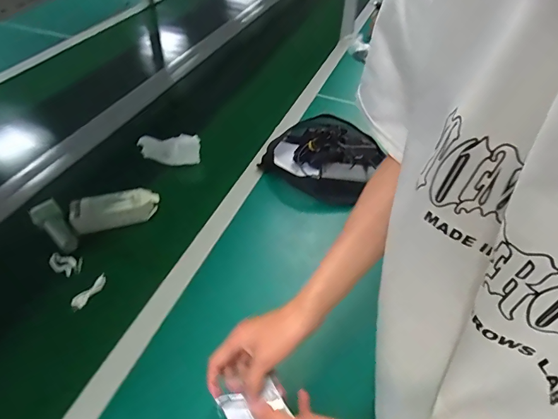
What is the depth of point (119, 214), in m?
0.716
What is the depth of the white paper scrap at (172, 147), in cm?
86.6
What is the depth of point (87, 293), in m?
0.628
